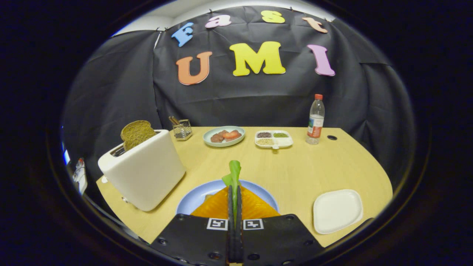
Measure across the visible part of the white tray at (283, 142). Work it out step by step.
Physical span ≈ 17.1 cm
Opposite edges: (254, 139), (292, 139)
Apparent span = 292 − 254 = 38 px
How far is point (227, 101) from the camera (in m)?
0.81
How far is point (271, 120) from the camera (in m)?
0.80
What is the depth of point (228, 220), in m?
0.06
